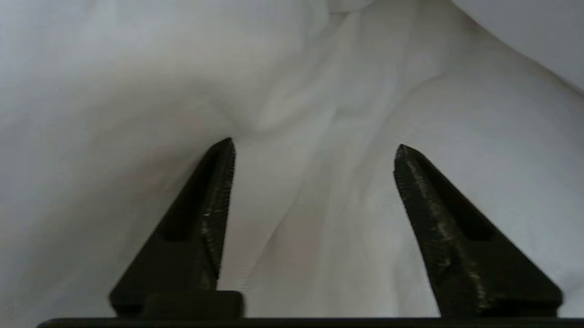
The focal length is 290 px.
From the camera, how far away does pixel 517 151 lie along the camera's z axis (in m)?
0.16

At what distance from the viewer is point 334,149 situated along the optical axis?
0.16 meters

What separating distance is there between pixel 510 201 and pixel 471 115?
5.2cm

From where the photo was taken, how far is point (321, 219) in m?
0.16

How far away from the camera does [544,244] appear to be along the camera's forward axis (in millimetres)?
147

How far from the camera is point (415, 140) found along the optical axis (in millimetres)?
172

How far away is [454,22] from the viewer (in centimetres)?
18.7

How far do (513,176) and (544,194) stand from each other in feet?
0.06

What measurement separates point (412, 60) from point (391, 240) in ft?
0.37

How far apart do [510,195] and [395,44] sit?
0.11 m

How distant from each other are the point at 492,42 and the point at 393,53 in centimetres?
6.6

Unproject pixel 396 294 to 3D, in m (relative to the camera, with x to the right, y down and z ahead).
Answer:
(0.054, 0.066, 0.149)

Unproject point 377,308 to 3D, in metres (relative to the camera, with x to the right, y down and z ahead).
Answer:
(0.044, 0.073, 0.148)

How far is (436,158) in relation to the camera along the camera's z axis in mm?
166

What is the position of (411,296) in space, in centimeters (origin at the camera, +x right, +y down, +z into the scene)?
(6.1, 6.7, 14.8)

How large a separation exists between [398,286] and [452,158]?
77mm

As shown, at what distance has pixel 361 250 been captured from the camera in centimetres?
15.6

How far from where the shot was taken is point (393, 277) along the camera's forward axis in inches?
5.95
